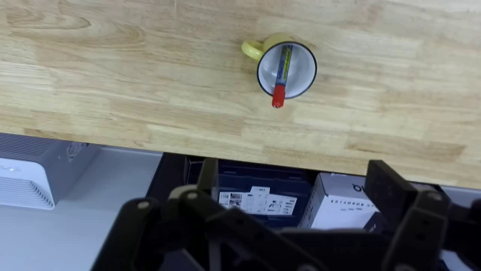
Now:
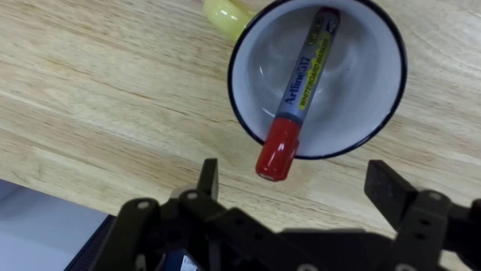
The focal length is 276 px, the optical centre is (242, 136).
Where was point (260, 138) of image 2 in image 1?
[271, 94]
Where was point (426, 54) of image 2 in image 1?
[331, 47]
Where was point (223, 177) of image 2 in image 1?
[249, 120]
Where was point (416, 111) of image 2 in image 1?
[334, 71]
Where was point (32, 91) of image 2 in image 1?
[148, 94]
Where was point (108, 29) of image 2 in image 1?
[189, 58]
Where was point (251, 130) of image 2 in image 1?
[267, 91]
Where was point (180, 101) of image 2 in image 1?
[225, 86]
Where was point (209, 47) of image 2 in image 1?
[237, 58]
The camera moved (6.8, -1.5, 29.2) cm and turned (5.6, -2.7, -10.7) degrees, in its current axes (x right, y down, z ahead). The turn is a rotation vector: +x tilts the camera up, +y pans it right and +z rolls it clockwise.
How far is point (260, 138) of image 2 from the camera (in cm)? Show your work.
Match in image 1: (271, 94)
Lens distortion: small
Without the rotation = (271, 94) rotated by (-5.6, 2.7, 10.7) degrees = (289, 128)
Parallax in x = 289 - 260 = 29 px
Pixels from centre = 289 - 242 = 47 px
Depth = (focal length × move right - pixels from centre × move ahead) / parallax = (276 × 6.8 - 47 × 29.2) / 29 = (1876.8 - 1372.4) / 29 = 504.4 / 29 = 17.4 cm
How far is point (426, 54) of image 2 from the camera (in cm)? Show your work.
Match in image 1: (331, 47)
Lens distortion: small
Without the rotation = (331, 47) rotated by (-5.6, 2.7, 10.7) degrees = (356, 93)
Parallax in x = 356 - 426 = -70 px
Pixels from centre = 356 - 242 = 114 px
Depth = (focal length × move right - pixels from centre × move ahead) / parallax = (276 × 6.8 - 114 × 29.2) / (-70) = (1876.8 - 3328.8) / (-70) = -1452 / (-70) = 20.7 cm
